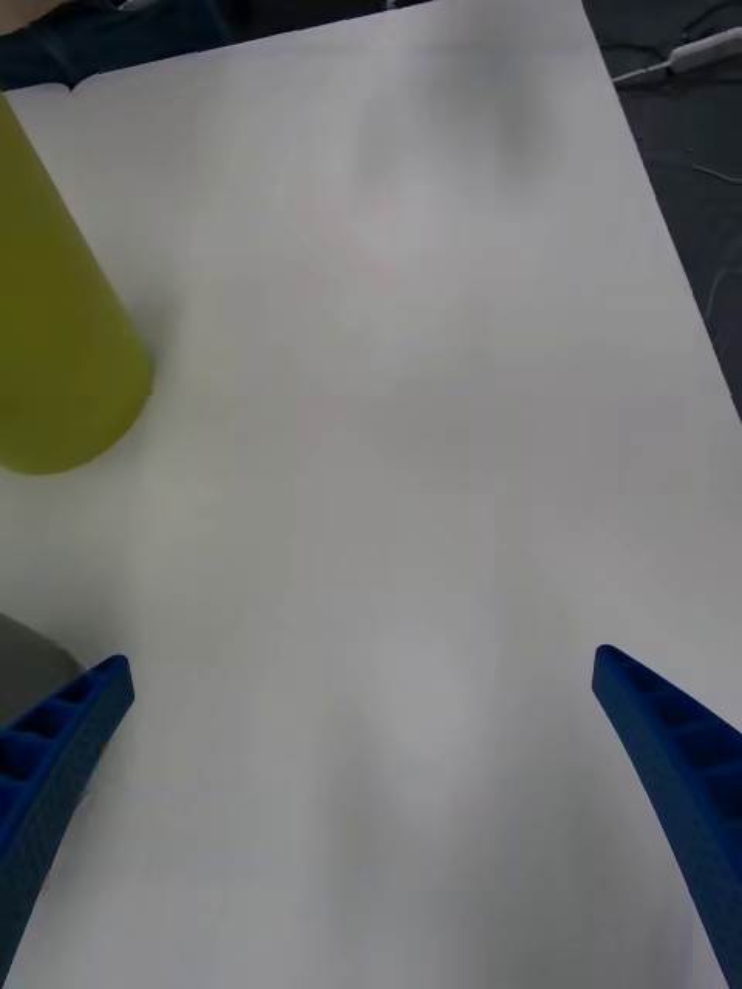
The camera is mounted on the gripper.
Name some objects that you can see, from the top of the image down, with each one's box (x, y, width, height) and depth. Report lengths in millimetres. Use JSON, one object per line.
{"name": "white power strip", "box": [612, 26, 130, 59], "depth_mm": 1745}
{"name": "yellow-green cup", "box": [0, 94, 151, 379], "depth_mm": 414}

